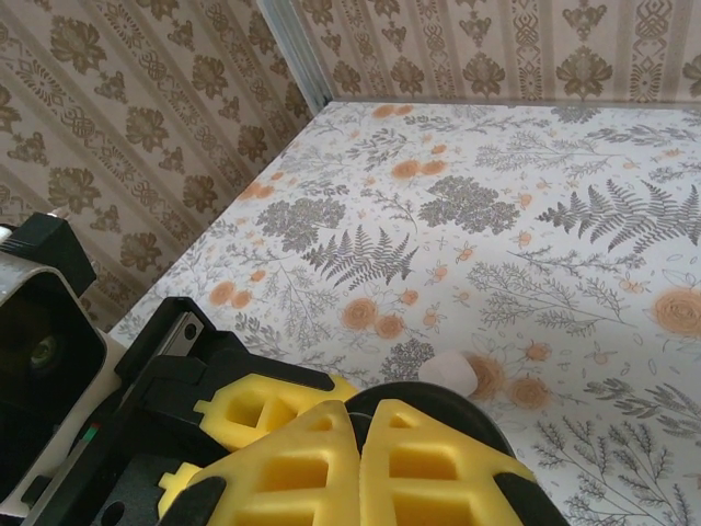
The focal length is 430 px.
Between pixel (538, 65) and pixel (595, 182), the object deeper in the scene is pixel (538, 65).
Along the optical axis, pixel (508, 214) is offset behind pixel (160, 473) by 370 mm.
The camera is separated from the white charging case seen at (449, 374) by 364 mm.
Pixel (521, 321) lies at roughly 392 mm from the camera.
